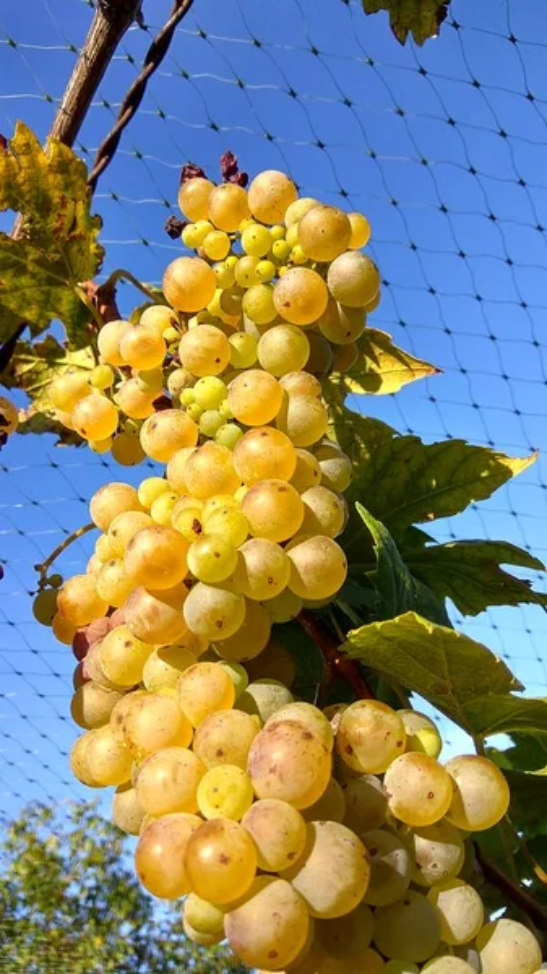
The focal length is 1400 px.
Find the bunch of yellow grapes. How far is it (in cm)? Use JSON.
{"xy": [232, 323], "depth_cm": 30.1}
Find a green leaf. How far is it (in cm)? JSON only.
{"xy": [426, 478], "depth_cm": 31.9}
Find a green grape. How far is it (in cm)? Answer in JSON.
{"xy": [333, 866], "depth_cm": 22.4}
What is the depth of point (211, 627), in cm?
24.7
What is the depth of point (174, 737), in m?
0.243
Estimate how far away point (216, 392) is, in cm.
28.1
